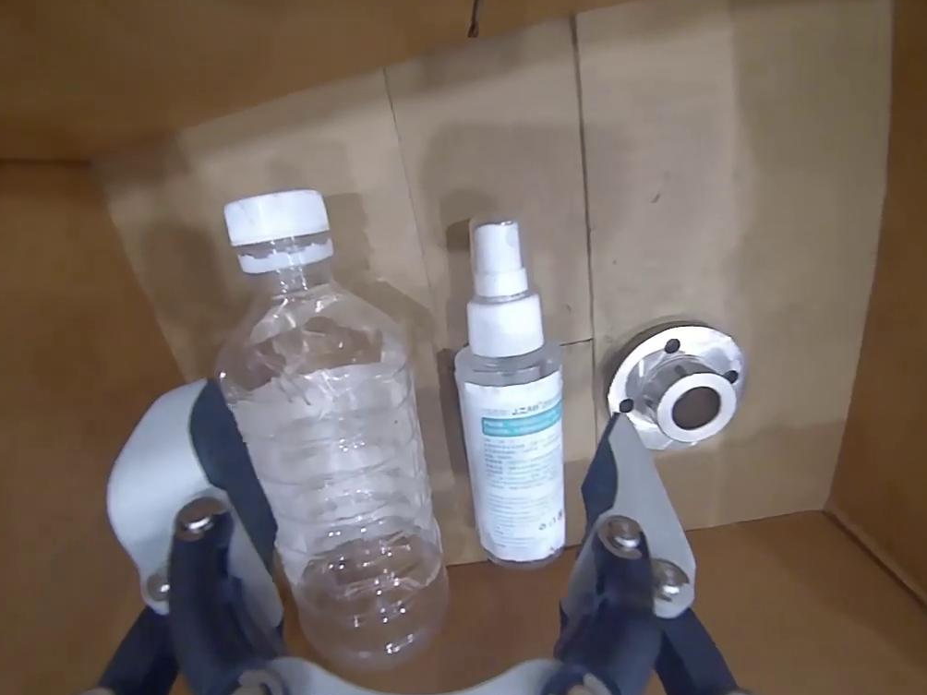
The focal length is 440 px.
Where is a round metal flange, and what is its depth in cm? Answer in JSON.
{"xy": [682, 376], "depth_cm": 16.4}
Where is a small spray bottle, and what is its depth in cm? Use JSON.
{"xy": [506, 369], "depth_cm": 15.6}
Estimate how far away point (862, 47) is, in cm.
12.8
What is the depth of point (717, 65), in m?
0.14
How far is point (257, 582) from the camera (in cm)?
8.6
